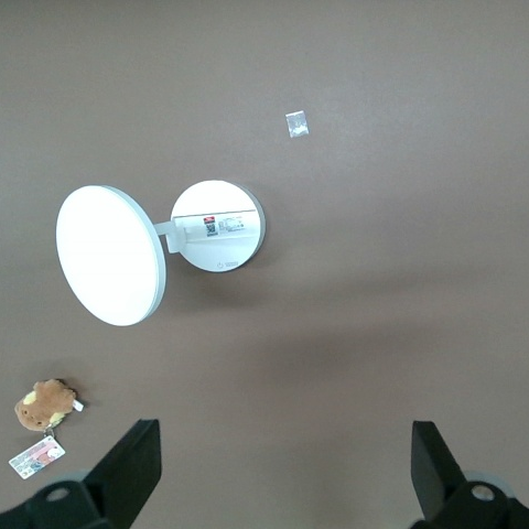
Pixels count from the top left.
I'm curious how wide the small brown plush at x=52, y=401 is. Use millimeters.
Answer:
My estimate is 79 millimeters.
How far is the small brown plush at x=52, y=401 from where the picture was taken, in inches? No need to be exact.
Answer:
Its depth is about 24 inches.
